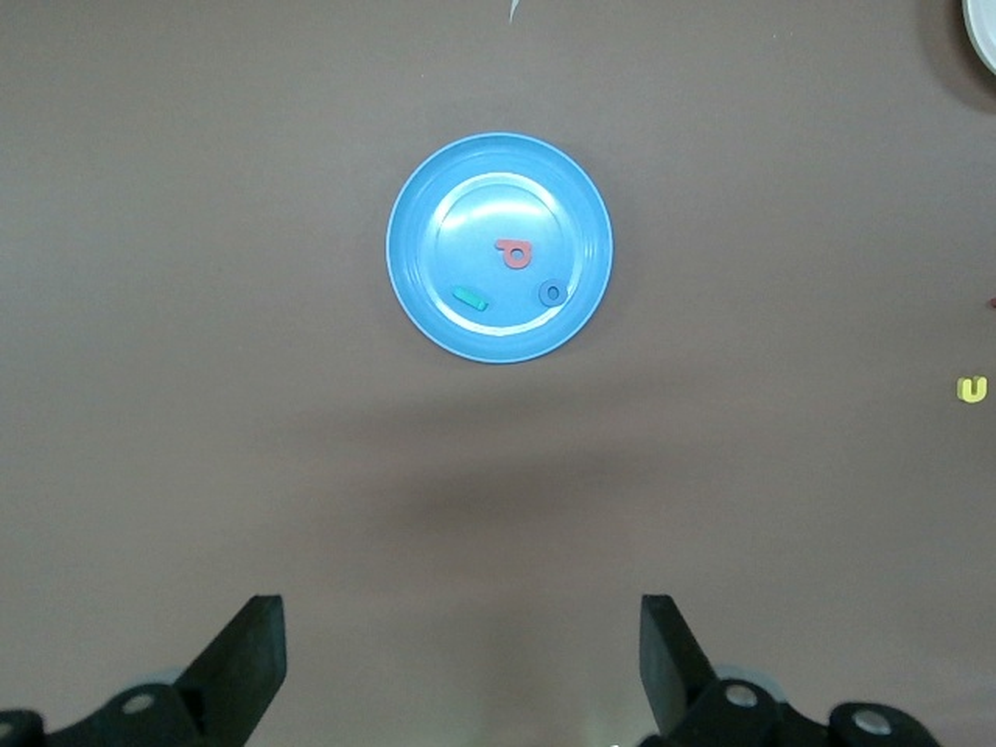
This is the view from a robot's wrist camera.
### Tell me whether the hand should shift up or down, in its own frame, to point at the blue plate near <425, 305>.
up

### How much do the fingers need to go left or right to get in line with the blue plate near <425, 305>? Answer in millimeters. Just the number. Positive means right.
-60

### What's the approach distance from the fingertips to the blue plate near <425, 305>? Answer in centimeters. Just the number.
38.9

